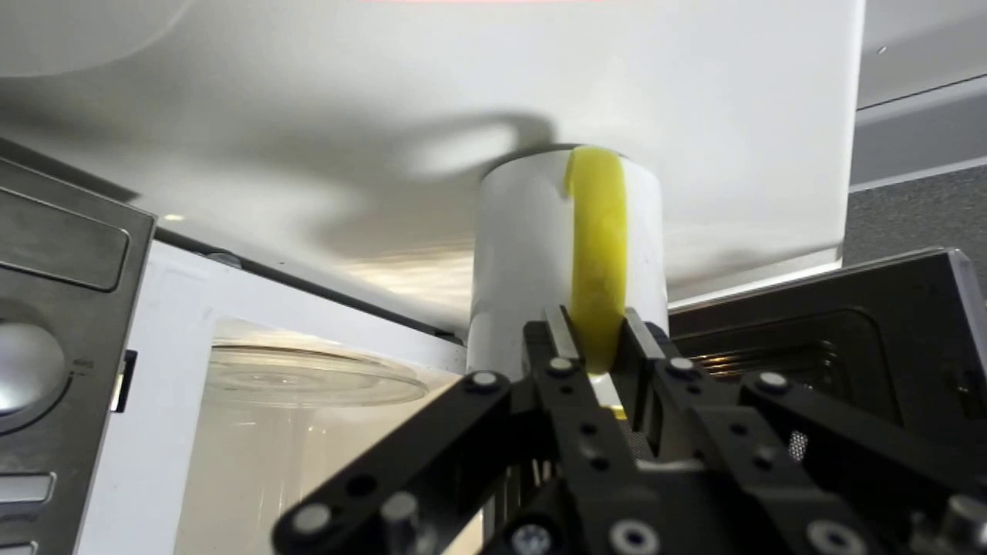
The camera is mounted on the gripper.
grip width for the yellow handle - 16 millimetres.
